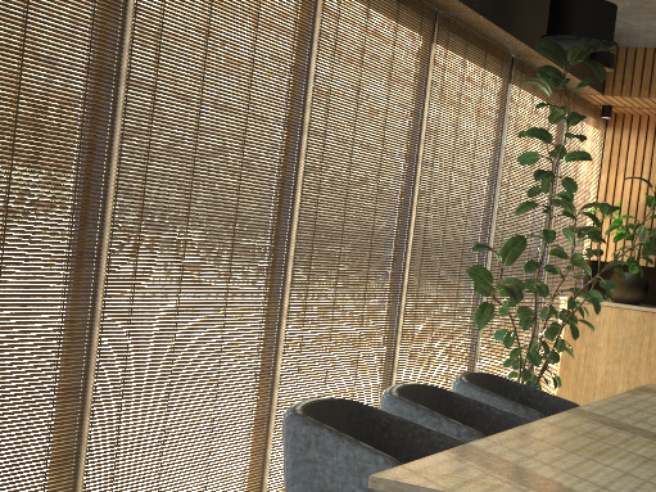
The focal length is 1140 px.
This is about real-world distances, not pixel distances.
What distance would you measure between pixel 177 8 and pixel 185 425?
1.83m

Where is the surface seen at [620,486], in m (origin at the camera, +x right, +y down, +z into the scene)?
(0.94, 0.78, 3.60)

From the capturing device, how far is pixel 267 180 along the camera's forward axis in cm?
555

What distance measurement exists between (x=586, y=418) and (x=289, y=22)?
2351 millimetres

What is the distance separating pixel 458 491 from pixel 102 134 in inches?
81.1

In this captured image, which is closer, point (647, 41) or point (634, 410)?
point (634, 410)

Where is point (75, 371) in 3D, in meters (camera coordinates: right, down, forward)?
(-0.97, 0.49, 4.47)

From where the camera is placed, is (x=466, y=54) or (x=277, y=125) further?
(x=466, y=54)

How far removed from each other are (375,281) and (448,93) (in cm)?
146

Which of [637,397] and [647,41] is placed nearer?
[637,397]

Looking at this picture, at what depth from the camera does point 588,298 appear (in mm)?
8788

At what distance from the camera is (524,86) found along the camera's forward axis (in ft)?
28.5

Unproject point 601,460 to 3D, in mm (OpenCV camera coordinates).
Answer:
(987, 774, 4028)

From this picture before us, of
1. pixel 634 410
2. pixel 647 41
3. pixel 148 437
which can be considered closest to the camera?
pixel 148 437

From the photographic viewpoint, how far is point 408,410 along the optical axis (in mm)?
5117

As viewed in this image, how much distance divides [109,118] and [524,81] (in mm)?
4676

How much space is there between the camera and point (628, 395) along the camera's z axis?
613 cm

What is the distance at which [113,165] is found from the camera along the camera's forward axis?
4.58 m

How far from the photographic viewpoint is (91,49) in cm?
453

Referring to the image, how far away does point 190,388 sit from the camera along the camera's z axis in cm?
517

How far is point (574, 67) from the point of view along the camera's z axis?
8.95m

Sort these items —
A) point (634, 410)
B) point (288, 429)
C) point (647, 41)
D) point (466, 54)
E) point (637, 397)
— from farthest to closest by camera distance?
point (647, 41) > point (466, 54) > point (637, 397) > point (634, 410) > point (288, 429)

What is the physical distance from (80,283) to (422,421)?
164 centimetres
